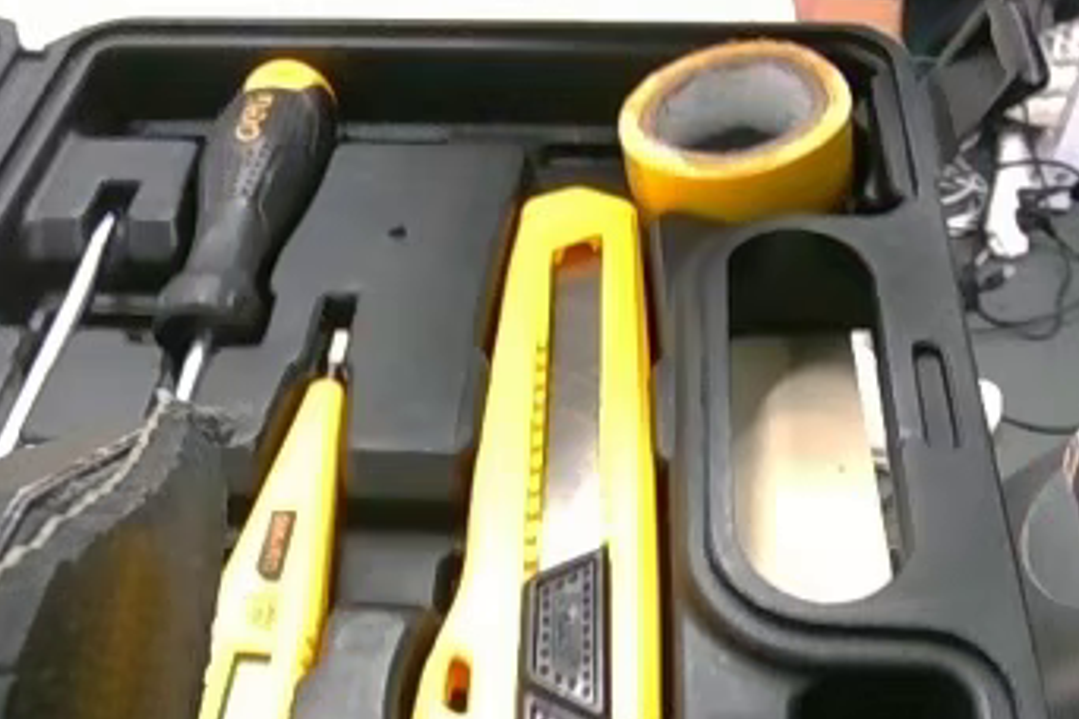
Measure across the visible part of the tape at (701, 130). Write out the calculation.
Physical size ≈ 4.5 cm
Opposite edges: (619, 130), (853, 130)
Size in pixels = 853 - 619 = 234 px
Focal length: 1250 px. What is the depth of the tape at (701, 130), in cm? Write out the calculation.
Depth = focal length · physical size / size in pixels = 1250 · 4.5 / 234 = 24.0 cm
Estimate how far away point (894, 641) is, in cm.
17.0
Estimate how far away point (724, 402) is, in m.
0.199
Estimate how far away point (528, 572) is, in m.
0.186
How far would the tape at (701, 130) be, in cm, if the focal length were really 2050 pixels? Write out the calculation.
Depth = focal length · physical size / size in pixels = 2050 · 4.5 / 234 = 39.4 cm
